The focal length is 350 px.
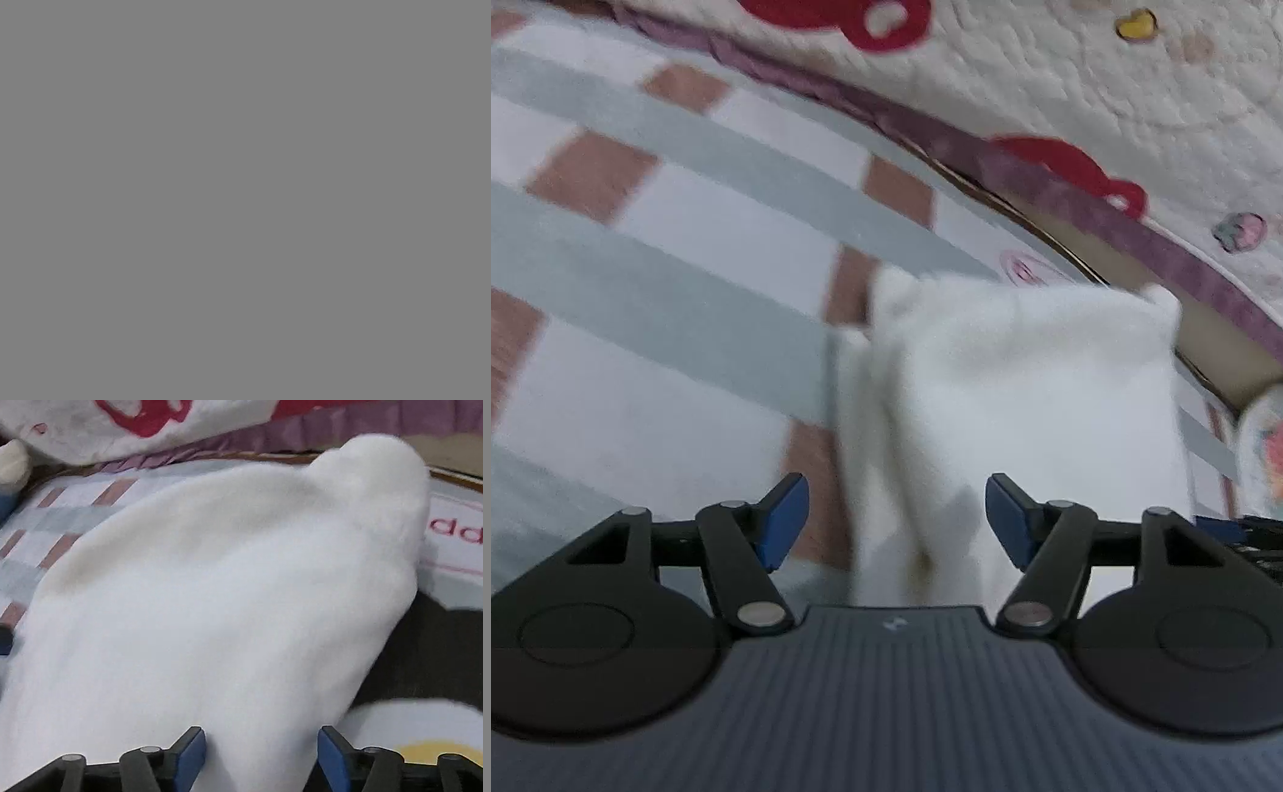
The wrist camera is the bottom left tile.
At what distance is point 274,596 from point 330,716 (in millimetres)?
62

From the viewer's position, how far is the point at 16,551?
57.5 cm

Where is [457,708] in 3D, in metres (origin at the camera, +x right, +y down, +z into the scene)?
(0.134, 0.065, 0.185)

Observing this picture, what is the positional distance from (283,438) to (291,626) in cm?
33.7

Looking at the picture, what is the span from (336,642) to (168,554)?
11.0cm

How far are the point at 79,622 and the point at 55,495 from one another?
584mm

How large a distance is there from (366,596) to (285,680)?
5.9cm

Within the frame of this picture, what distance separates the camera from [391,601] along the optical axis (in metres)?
0.172

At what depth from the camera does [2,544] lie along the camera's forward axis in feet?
2.111

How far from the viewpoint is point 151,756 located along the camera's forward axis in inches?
3.51

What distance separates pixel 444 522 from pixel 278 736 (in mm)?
258

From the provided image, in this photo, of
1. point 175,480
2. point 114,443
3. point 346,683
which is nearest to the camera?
point 346,683

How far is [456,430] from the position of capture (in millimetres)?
283

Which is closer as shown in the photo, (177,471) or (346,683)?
(346,683)

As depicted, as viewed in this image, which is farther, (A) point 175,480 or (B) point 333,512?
(A) point 175,480

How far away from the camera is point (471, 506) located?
29.0 cm

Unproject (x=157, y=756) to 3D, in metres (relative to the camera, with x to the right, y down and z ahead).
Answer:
(-0.024, 0.044, 0.091)

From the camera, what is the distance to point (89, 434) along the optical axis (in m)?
0.618

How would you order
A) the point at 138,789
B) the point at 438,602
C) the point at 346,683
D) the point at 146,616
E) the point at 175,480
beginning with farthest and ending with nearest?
the point at 175,480
the point at 438,602
the point at 146,616
the point at 346,683
the point at 138,789

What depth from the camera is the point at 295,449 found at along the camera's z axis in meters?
0.422

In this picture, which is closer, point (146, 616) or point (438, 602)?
point (146, 616)

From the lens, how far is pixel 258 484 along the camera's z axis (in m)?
0.200

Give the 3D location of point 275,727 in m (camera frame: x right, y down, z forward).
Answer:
(0.014, 0.054, 0.141)
